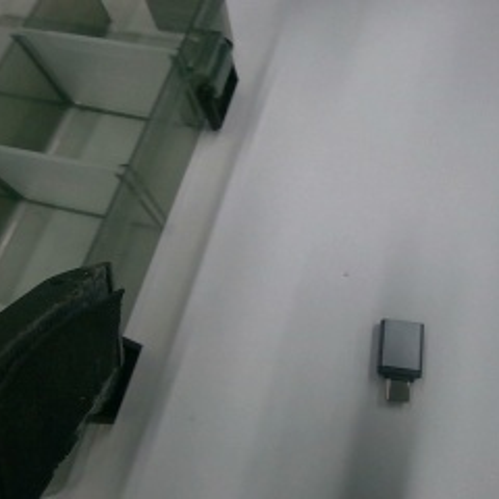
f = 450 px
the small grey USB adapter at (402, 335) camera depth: 15.3cm
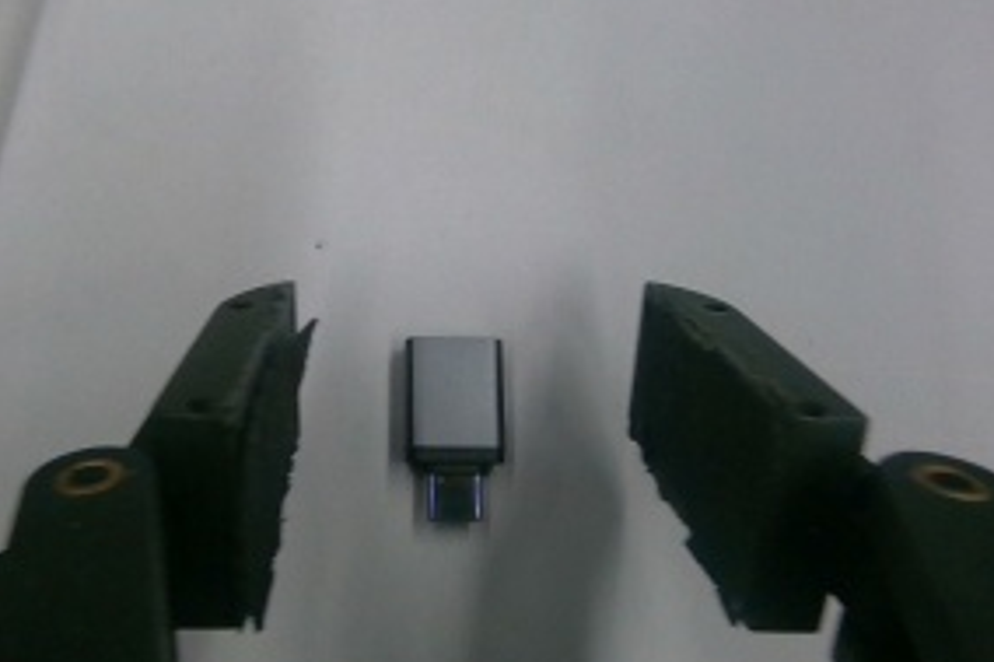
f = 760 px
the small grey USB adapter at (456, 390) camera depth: 11.1cm
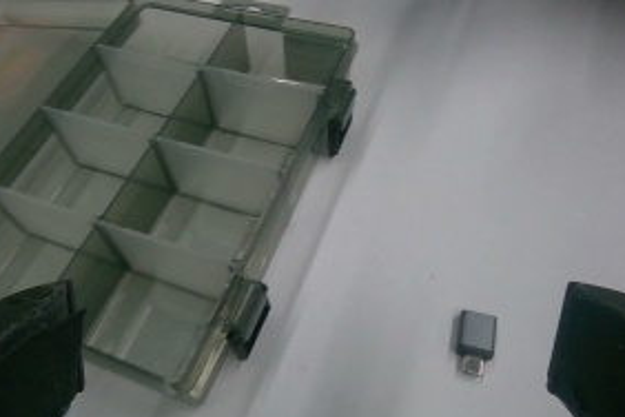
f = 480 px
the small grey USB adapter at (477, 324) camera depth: 20.2cm
